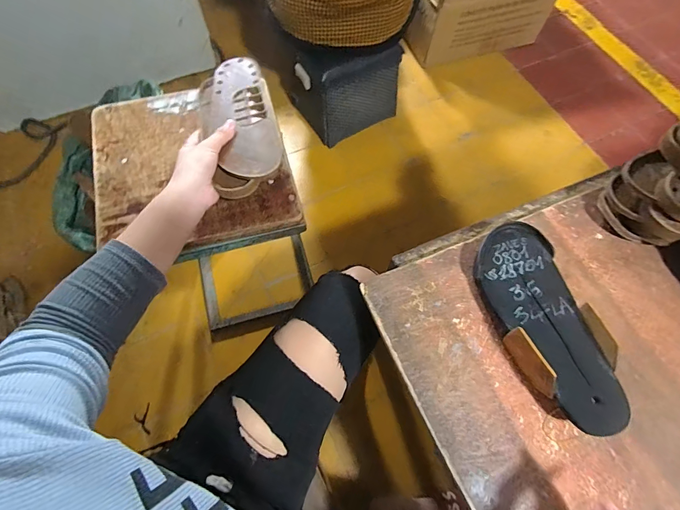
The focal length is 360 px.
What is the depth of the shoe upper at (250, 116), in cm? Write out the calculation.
Edge pixels: (226, 60), (260, 178)
Actual size ≈ 17.9 cm
Apparent size = sqrt((260 - 226)^2 + (178 - 60)^2) = 123 px
Distance from the camera = focal length * actual size / apparent size = 360 * 17.9 / 123 = 52.4 cm
